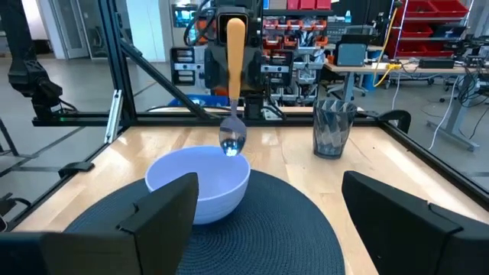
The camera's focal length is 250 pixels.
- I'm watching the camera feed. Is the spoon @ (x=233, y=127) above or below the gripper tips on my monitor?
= Above.
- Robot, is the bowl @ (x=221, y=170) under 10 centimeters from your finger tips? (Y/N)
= N.
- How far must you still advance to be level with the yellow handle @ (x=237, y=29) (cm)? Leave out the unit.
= 19.5
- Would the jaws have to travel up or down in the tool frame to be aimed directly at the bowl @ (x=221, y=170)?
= down
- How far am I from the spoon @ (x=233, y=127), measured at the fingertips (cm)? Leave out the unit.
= 23.3
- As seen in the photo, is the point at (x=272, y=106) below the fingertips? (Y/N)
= N.
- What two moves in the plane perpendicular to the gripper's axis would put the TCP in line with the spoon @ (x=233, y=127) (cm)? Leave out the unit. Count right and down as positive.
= [-2.7, 4.8]
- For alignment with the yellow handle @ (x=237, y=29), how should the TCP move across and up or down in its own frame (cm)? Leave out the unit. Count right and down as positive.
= [-2.0, -7.3]
